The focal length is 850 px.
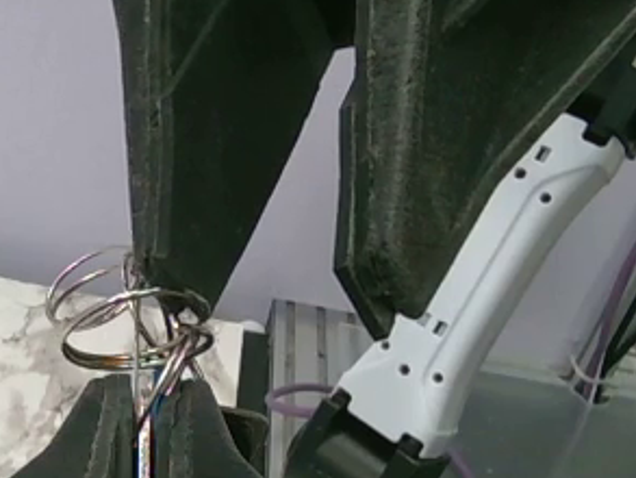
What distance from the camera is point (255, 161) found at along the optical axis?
5.83 inches

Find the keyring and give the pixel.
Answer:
(124, 322)

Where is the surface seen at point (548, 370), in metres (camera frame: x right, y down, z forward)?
(0.216, 0.126, 0.841)

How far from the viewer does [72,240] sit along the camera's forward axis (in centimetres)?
78.3

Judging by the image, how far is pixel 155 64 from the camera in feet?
0.416

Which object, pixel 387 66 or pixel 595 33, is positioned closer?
pixel 387 66

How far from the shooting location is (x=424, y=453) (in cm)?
47.1

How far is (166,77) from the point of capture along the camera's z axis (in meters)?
0.127

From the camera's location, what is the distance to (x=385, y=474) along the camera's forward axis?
1.524 ft

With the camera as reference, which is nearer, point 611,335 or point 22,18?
point 22,18

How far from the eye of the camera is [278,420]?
0.679m

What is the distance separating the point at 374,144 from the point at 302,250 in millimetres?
695

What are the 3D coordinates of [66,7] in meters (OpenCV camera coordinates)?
(-0.204, -0.187, 0.678)

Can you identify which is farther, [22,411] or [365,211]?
[22,411]

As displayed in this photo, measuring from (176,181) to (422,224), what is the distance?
40 mm

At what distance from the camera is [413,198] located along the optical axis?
107 mm

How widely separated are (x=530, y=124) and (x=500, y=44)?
0.013 metres

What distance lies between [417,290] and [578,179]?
373mm
